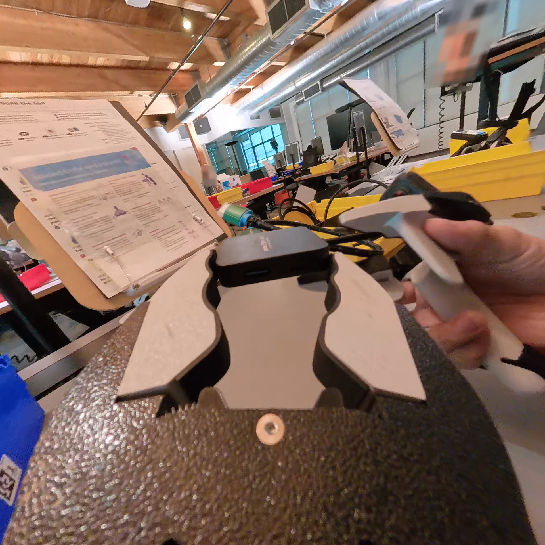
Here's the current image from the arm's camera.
Operator: Report the depth value at pixel (x=46, y=283).
Robot: about 55.1 inches
Operator: Report the depth value at pixel (x=333, y=186).
Robot: about 39.7 inches
Operator: Report the depth value at pixel (x=411, y=251).
Robot: about 7.8 inches
Operator: Report the depth value at pixel (x=544, y=130).
Robot: about 83.0 inches
Operator: Report the depth value at pixel (x=358, y=350).
Robot: about 2.8 inches
Operator: Report the depth value at pixel (x=76, y=271).
Robot: about 15.0 inches
Operator: Pixel (x=113, y=77) — depth?
Robot: about 170.8 inches
